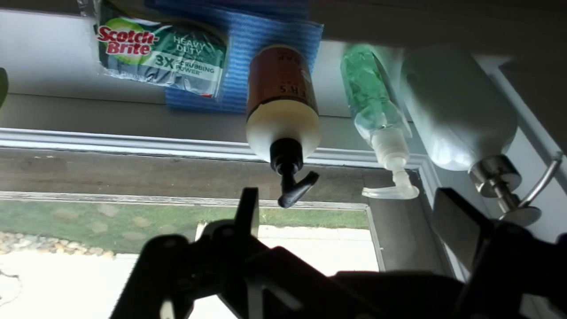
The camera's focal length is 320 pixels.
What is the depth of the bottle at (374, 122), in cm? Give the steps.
True span: about 4.3 cm
Endpoints: (355, 126), (404, 118)
Span in the image = sqrt((404 - 355)^2 + (126 - 118)^2) = 50 px
Depth = focal length * true span / span in the image = 320 * 4.3 / 50 = 27.5 cm
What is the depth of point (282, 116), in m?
0.268
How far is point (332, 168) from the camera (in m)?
0.413
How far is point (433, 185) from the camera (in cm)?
38.6
